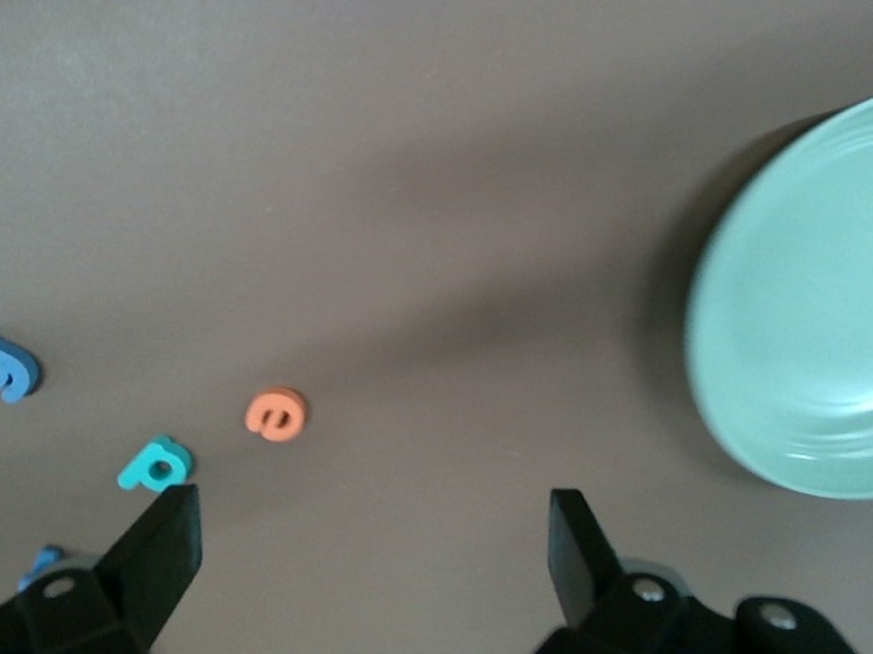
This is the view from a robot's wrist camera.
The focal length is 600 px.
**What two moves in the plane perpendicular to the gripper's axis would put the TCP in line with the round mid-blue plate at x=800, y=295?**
Go 19.3 centimetres to the right and 4.0 centimetres up.

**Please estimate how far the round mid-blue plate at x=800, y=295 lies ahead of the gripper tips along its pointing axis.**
Looks like 12.4 centimetres.

